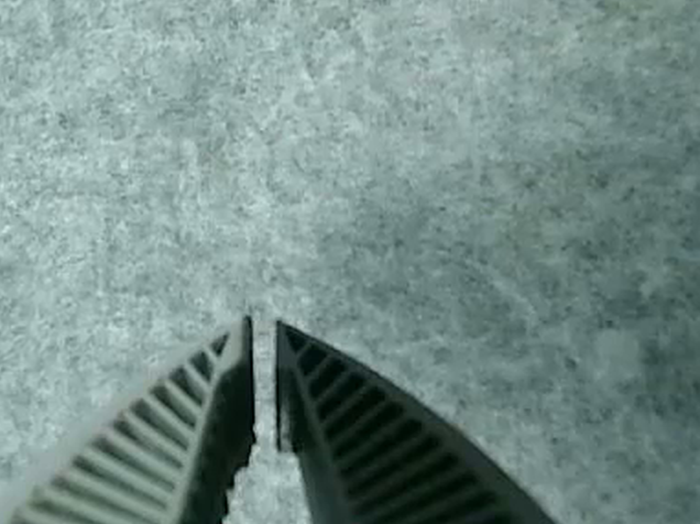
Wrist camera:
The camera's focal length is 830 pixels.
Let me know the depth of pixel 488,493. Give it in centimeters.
9.2 centimetres
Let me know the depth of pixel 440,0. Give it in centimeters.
16.5 centimetres
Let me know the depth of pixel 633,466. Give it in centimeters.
15.2 centimetres
